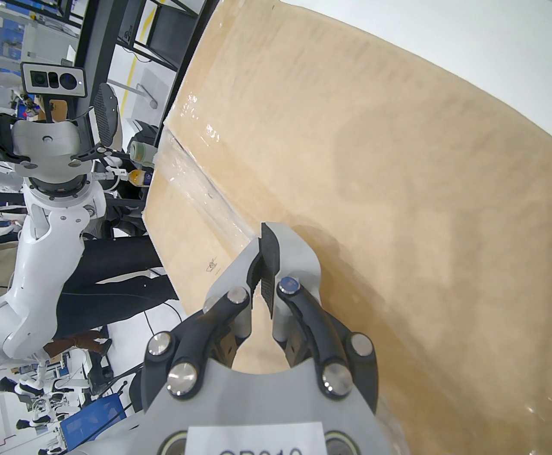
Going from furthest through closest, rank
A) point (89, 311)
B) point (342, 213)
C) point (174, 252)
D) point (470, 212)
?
1. point (89, 311)
2. point (174, 252)
3. point (342, 213)
4. point (470, 212)

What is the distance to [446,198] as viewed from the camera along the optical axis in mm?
80

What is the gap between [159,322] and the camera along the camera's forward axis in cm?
178.1

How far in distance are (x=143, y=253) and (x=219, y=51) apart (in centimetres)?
86.6

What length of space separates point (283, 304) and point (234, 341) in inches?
0.92

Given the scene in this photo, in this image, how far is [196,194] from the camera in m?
0.190

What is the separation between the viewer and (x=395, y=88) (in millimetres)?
89

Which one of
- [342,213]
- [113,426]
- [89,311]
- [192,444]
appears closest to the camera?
[192,444]

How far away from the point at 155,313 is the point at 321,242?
83.92 inches

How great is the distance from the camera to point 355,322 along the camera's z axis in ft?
0.355

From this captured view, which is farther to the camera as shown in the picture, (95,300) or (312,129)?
(95,300)

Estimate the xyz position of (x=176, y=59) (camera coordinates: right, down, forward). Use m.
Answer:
(-0.588, -1.039, 1.232)

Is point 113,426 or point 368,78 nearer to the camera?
point 368,78

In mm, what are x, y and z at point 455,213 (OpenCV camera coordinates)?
(73, -5, 79)

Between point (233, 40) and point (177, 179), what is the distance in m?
0.128

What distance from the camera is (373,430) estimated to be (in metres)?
0.050

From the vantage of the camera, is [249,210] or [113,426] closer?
[249,210]

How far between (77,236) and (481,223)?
0.458m

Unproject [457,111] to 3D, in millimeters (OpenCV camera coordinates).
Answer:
(74, -46, 76)

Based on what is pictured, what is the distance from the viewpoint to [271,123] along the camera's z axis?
0.132 m

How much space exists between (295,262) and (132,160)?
3.105 feet

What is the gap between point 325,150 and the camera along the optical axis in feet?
0.367

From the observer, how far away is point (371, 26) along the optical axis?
23.2 cm
